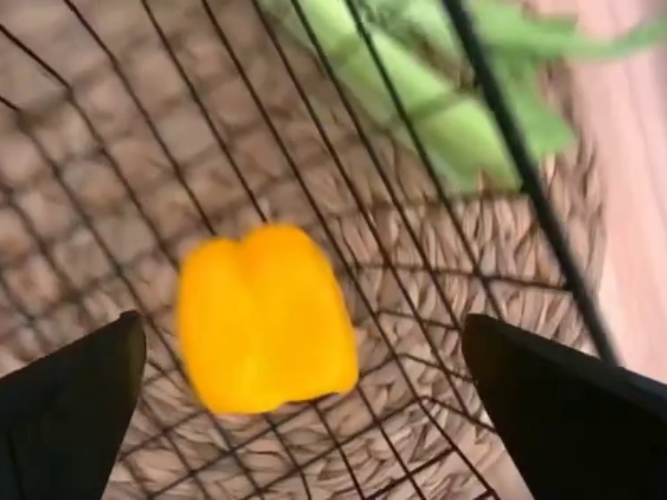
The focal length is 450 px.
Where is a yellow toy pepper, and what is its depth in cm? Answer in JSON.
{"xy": [264, 322], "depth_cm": 15.3}
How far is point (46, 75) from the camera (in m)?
0.215
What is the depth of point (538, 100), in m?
0.231
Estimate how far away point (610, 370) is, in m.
0.074
